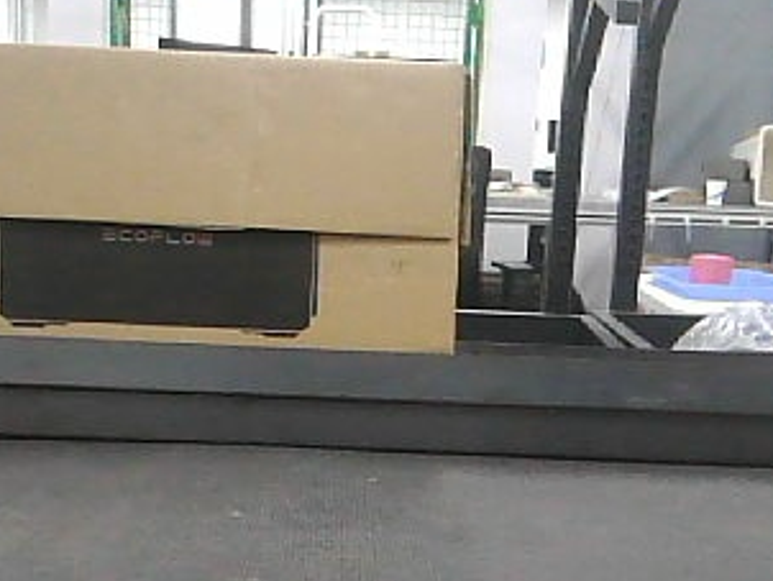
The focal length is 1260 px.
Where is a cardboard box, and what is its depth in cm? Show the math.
Pixel: (149, 190)
Edges: (142, 338), (155, 52)
Span in pixels = sqrt((155 - 142)**2 + (338 - 52)**2) = 286 px
Real span ~ 21.1 cm
Depth = focal length * real span / span in pixels = 1260 * 21.1 / 286 = 93.0 cm
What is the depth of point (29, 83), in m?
0.913
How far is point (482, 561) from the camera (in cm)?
72.3
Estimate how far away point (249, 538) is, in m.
0.745
